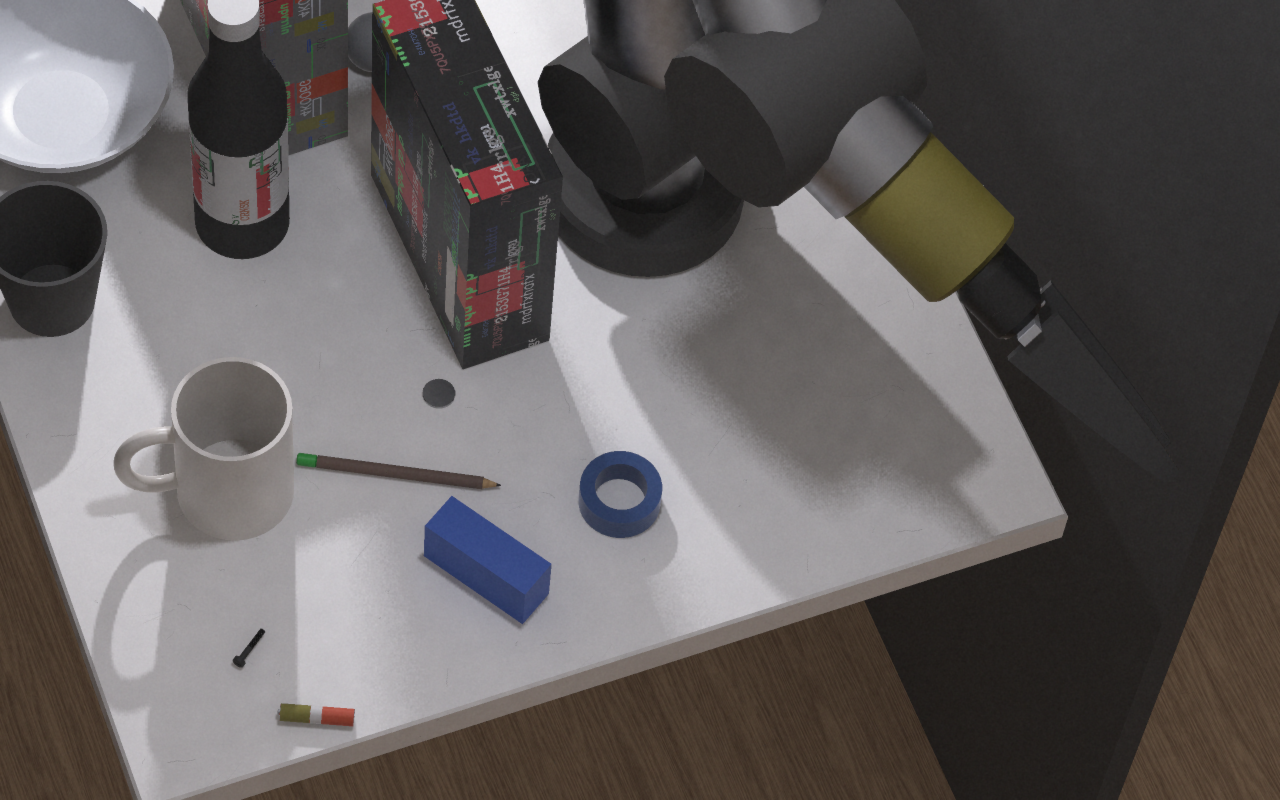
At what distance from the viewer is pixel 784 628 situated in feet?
10.906

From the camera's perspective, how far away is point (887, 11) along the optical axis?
220.6cm

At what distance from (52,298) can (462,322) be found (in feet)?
0.818

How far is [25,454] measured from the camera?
2.478m

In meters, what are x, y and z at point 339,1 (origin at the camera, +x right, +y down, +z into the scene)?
(-0.184, -0.243, 2.480)

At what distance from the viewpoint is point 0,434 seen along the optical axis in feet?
11.059

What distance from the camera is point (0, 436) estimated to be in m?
3.370

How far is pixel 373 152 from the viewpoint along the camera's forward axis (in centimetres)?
256.7

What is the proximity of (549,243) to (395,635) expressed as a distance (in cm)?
25.3

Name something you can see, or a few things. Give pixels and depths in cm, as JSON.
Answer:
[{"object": "battery", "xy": [316, 714], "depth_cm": 239.0}, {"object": "bolt", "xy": [248, 649], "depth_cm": 241.3}]

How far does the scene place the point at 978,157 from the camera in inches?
108.66

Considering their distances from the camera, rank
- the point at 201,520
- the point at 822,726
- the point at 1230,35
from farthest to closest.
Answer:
the point at 822,726
the point at 201,520
the point at 1230,35

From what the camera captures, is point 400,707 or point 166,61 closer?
point 400,707

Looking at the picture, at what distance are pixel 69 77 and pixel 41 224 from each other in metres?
0.143

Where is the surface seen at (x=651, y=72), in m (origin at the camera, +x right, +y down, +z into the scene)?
(0.007, -0.196, 2.434)

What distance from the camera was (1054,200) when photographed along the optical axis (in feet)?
8.673

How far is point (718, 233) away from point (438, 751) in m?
0.819

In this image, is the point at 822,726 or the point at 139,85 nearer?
the point at 139,85
